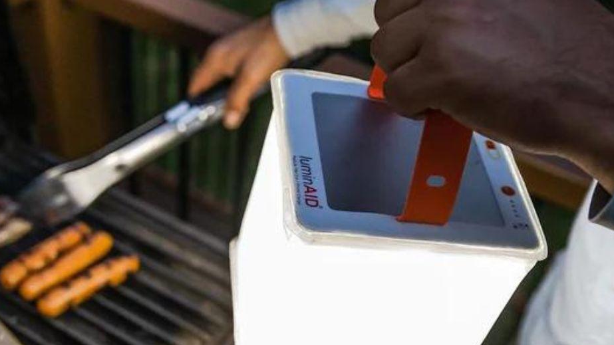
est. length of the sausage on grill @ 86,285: 12.4 centimetres
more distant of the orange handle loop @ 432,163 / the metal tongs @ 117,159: The metal tongs
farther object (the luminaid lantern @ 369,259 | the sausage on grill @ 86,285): The sausage on grill
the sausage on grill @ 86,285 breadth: 2.5 centimetres
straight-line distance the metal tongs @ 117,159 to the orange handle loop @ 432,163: 57.3 centimetres
